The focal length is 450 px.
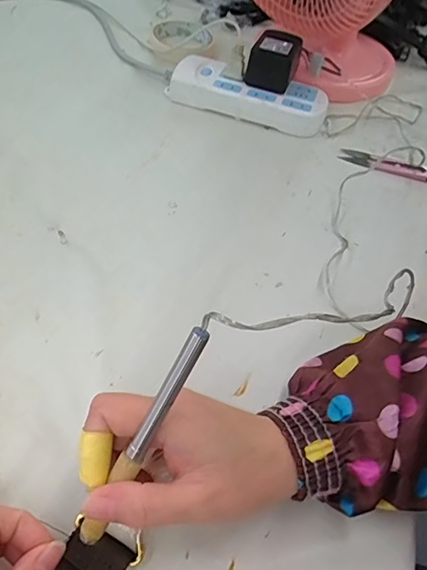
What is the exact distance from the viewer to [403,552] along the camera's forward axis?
263 mm

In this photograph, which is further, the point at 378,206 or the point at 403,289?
the point at 378,206

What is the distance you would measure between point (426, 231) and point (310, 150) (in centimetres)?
15.9

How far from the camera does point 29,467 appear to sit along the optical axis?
27.0 centimetres

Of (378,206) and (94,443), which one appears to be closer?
(94,443)

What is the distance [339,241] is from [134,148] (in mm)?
233

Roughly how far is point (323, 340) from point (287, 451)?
12.8 centimetres

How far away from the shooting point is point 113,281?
14.25 inches

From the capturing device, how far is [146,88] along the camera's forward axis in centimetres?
54.8

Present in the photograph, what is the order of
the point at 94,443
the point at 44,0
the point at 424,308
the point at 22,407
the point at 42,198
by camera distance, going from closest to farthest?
the point at 94,443 < the point at 22,407 < the point at 424,308 < the point at 42,198 < the point at 44,0

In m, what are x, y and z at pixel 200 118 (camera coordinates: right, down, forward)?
(-0.015, -0.193, 0.524)

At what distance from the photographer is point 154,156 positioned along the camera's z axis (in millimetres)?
472

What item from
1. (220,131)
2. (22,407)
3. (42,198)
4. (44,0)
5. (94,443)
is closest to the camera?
(94,443)

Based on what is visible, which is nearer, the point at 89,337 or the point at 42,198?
the point at 89,337

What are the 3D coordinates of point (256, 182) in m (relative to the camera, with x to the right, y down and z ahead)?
(0.044, -0.106, 0.468)

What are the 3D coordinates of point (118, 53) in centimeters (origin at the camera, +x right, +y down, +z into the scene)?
(-12.6, -30.6, 59.6)

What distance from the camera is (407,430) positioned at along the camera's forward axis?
0.827 ft

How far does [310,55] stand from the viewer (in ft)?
1.855

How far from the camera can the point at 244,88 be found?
20.77 inches

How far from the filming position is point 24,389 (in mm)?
302

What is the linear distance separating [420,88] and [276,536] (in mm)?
607

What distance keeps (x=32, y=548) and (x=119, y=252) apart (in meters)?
0.226

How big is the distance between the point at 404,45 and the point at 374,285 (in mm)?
513
